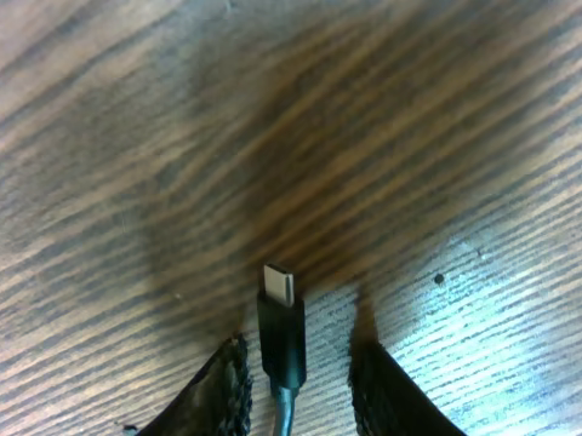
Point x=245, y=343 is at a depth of 9.2cm.
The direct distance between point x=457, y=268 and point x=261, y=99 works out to 5.4cm.
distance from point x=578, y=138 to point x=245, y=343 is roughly 8.1cm
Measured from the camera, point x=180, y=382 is 10.4cm away.
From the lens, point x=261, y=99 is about 7.3cm away.
